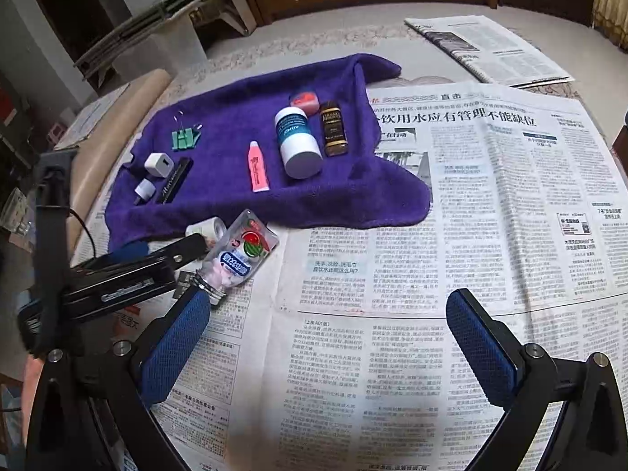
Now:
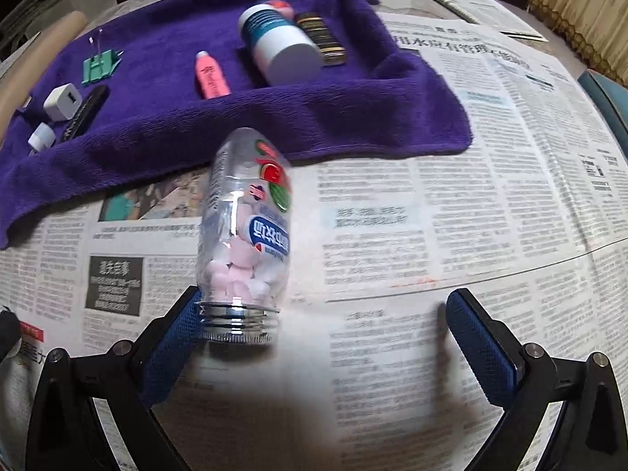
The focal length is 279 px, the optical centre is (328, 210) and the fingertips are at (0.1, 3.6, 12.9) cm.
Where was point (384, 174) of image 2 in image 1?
[351, 240]
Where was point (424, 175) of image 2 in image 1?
[378, 242]
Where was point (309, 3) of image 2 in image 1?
[333, 90]
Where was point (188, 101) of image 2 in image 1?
[237, 192]
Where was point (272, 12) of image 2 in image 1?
[295, 116]
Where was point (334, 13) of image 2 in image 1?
[350, 99]
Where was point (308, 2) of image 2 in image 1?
[332, 89]
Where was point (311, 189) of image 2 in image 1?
[304, 247]
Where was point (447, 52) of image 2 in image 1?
[442, 124]
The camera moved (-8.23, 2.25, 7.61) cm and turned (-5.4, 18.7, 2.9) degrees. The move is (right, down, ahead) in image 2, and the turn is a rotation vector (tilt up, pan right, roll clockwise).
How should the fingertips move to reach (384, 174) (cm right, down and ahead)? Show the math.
In image 1: (351, 240)
Lens distortion: small
With the camera's turn undone = (351, 240) rotated by (5.4, -18.7, -2.9) degrees = (259, 215)
Disparity in x = 259 - 384 = -125 px
Pixels from centre = 259 - 328 = -69 px
Depth = (focal length * move right - pixels from centre * move ahead) / disparity = (279 * (-8.23) - (-69) * 7.61) / (-125) = (-2296.17 - (-525.09)) / (-125) = -1771.08 / (-125) = 14.2 cm
Right of the camera = (x - centre x) * depth / focal length = (384 - 328) * 14.2 / 279 = 2.9 cm
Down from the camera = (y - centre y) * depth / focal length = (174 - 210) * 14.2 / 279 = -1.8 cm
From the fingertips = (right, down, depth) - fingertips = (2.9, -1.8, 14.2) - (0.1, 3.6, 12.9) = (2.8, -5.4, 1.3) cm
Would the fingertips close on that exact spot? no
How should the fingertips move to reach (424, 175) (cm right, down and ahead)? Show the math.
In image 1: (378, 242)
Lens distortion: small
With the camera's turn undone = (378, 242) rotated by (5.4, -18.7, -2.9) degrees = (287, 215)
Disparity in x = 287 - 424 = -137 px
Pixels from centre = 287 - 328 = -41 px
Depth = (focal length * move right - pixels from centre * move ahead) / disparity = (279 * (-8.23) - (-41) * 7.61) / (-137) = (-2296.17 - (-312.01)) / (-137) = -1984.16 / (-137) = 14.5 cm
Right of the camera ~ 5.2 cm
Down from the camera ~ -1.9 cm
From the fingertips = (right, down, depth) - fingertips = (5.2, -1.9, 14.5) - (0.1, 3.6, 12.9) = (5.1, -5.5, 1.6) cm
Would the fingertips close on that exact spot? no
